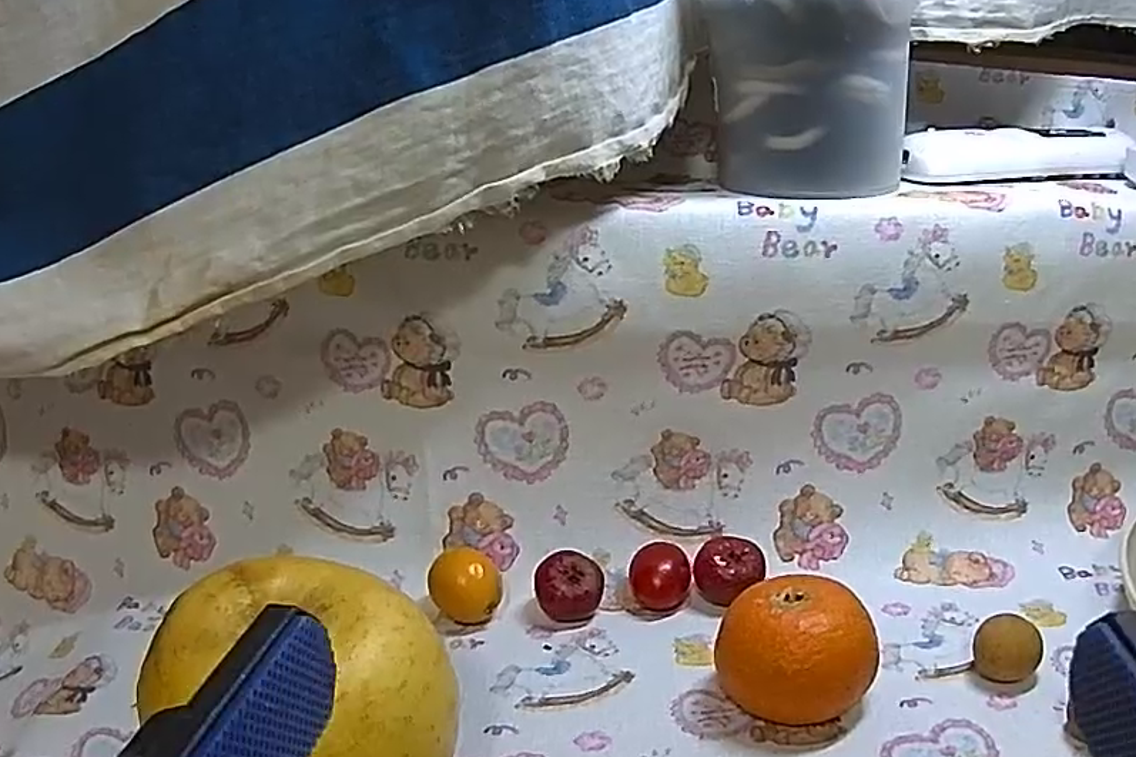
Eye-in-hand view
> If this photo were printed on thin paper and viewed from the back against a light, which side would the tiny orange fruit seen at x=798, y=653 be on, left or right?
left
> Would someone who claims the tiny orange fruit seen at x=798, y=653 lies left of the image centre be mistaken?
yes
